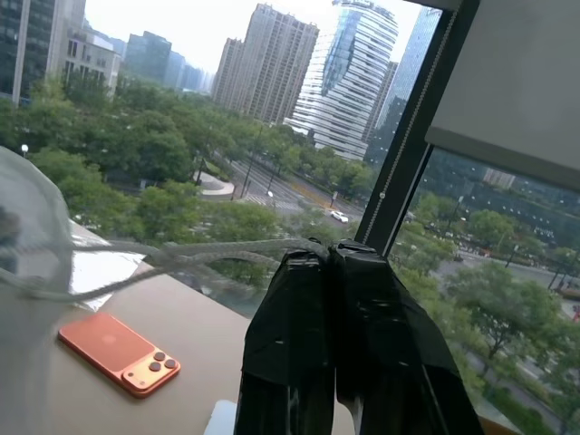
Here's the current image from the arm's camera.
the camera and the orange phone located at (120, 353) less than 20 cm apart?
No
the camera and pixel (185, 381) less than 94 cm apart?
Yes
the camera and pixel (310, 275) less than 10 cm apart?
Yes
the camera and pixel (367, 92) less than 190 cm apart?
Yes
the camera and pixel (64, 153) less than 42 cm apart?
No
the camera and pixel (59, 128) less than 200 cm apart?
Yes
